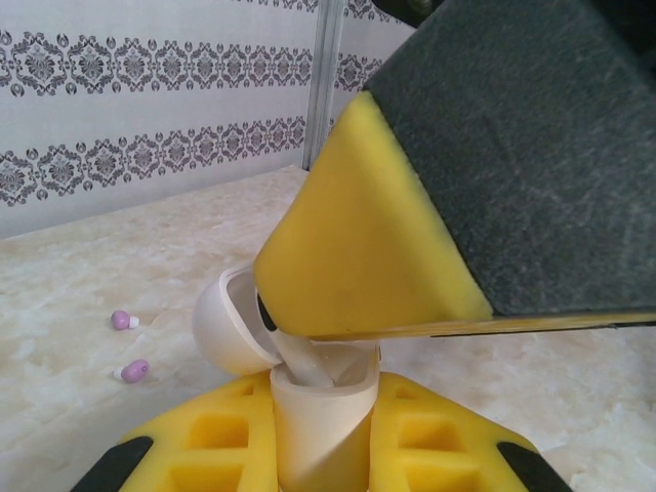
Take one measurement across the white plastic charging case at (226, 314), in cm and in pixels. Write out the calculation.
Physical span ≈ 1.9 cm
Endpoints: (216, 280), (245, 374)
Apparent span = √((245 - 216)² + (374 - 280)²) = 98 px
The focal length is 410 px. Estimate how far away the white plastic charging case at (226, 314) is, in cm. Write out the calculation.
Depth = focal length · physical span / apparent span = 410 · 1.9 / 98 = 7.9 cm
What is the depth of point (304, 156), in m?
0.93
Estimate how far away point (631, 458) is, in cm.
34.1
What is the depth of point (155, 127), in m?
0.63
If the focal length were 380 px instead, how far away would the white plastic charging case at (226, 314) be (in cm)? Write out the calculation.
Depth = focal length · physical span / apparent span = 380 · 1.9 / 98 = 7.4 cm
